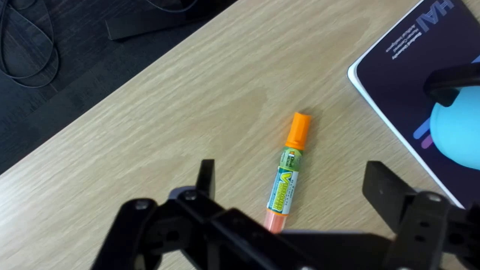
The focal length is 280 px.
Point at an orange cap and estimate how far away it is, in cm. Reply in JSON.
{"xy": [299, 129], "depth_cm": 27.9}
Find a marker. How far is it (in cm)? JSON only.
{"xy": [279, 203], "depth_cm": 27.9}
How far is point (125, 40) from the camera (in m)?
1.07
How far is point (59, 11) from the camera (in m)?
1.04
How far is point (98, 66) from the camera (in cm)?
107.2
